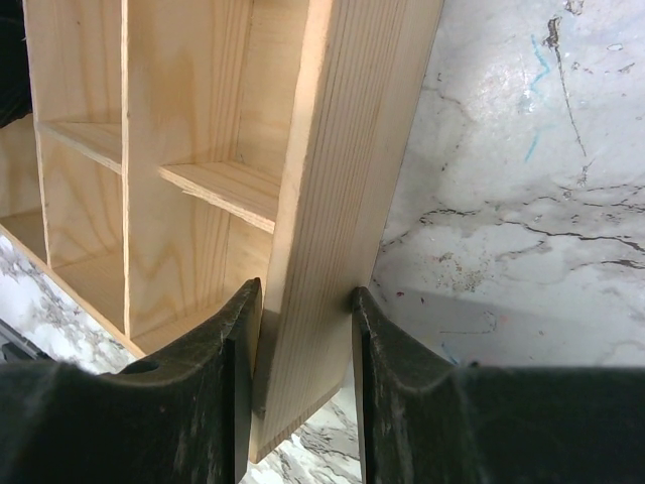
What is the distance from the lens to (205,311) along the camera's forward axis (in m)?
0.195

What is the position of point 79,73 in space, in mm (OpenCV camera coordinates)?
(-116, -81, 184)

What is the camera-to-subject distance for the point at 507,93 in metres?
0.112

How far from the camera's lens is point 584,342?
0.372 feet

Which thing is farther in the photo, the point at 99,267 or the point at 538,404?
the point at 99,267

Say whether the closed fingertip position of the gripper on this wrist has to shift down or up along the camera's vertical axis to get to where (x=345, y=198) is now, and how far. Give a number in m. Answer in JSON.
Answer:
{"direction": "up", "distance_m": 0.033}

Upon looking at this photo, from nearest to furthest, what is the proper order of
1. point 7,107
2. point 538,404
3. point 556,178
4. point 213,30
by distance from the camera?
point 538,404 < point 556,178 < point 213,30 < point 7,107

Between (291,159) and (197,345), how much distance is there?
4.9cm

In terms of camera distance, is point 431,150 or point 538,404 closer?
point 538,404

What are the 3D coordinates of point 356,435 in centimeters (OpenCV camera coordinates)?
(1.4, 8.4, 17.4)

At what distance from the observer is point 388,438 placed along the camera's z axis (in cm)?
6.8

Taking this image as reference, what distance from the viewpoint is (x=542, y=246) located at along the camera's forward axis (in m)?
0.115

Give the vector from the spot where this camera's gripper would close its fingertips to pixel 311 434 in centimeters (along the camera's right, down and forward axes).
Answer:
(-0.1, 7.3, 4.3)

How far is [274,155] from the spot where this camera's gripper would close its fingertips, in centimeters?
6.1

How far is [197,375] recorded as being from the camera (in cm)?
7.0

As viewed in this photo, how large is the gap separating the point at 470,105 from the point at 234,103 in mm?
97

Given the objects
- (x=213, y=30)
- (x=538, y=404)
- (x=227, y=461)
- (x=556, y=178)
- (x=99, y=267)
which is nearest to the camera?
(x=538, y=404)

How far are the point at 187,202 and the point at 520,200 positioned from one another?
126 mm

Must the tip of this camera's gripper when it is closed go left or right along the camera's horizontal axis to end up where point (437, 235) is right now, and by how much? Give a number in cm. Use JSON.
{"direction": "right", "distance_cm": 4.3}

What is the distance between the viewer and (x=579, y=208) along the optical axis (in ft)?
0.351

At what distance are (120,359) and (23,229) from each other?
0.401 feet

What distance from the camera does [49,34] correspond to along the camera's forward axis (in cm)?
17.0

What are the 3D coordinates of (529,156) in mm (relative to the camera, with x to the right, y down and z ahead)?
(58, -25, 112)

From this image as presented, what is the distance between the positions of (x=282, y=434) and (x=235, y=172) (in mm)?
101

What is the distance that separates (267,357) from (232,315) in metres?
0.016

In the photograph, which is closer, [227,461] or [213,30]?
[227,461]

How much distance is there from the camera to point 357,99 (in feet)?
0.337
